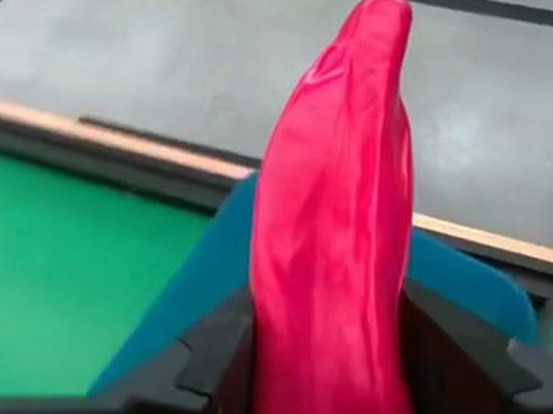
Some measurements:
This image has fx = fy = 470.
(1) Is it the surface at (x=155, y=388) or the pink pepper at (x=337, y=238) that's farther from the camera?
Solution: the pink pepper at (x=337, y=238)
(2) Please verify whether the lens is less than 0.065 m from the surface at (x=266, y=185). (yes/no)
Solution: no
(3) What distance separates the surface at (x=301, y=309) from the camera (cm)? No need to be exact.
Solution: 8 cm
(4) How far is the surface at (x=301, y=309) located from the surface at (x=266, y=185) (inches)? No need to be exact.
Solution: 1 in
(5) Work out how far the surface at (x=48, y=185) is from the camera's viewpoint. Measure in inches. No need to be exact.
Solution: 12 in
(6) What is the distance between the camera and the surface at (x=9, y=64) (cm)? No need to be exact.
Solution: 143 cm
